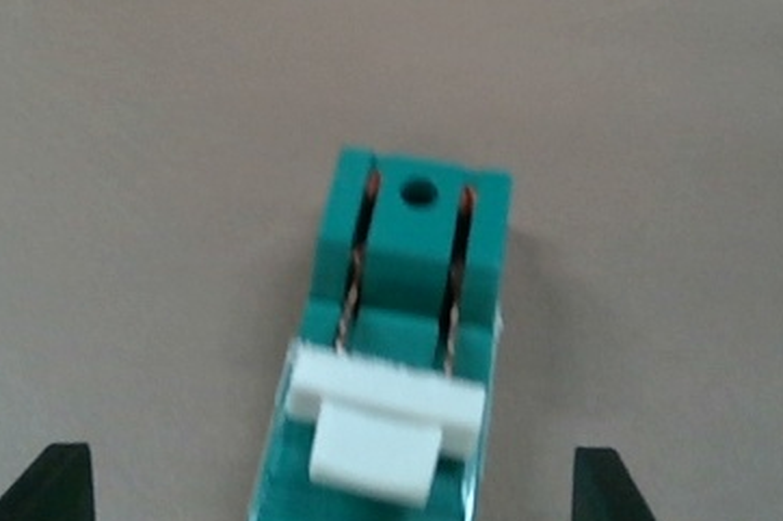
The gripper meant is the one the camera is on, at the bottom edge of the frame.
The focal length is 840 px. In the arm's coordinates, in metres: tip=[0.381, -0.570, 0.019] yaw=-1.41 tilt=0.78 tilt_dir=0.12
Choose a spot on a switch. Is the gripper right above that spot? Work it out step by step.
Switch: pixel (383, 519)
Where the gripper would land: (332, 496)
Gap right in the image: about 0.010 m
Gap up in the image: about -0.005 m
Image right, in the arm's axes = (cos(yaw), sin(yaw)) = (cos(-1.41), sin(-1.41)) = (0.160, -0.987)
Image up, in the arm's axes = (-sin(yaw), cos(yaw)) = (0.987, 0.160)
Move = gap right * image right + gap up * image up = 0.010 * (0.160, -0.987) + (-0.005) * (0.987, 0.160) = (-0.003, -0.011) m
New position = tip + move = (0.381, -0.570) + (-0.003, -0.011) = (0.378, -0.581) m
Distance to move = sqrt((-0.003)^2 + (-0.011)^2) = 0.011 m
Lined up (within 0.02 m)? 0.011 < 0.02, so yes
